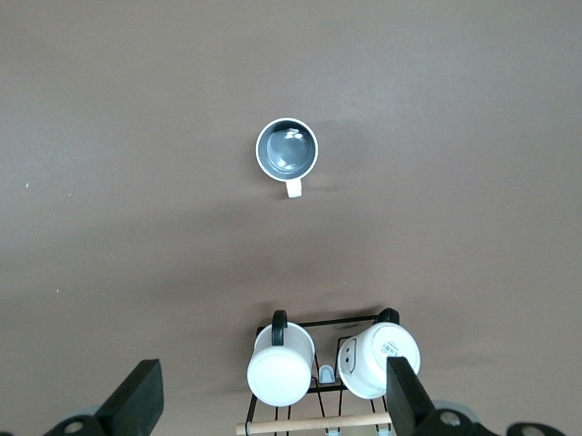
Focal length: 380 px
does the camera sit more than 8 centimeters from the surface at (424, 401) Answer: yes
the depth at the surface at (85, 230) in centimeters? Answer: 64.1 centimeters
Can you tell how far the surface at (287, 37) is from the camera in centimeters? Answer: 56.3 centimeters
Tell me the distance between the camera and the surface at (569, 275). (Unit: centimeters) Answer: 60.6 centimeters
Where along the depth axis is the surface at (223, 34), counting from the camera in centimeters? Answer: 56.8 centimeters
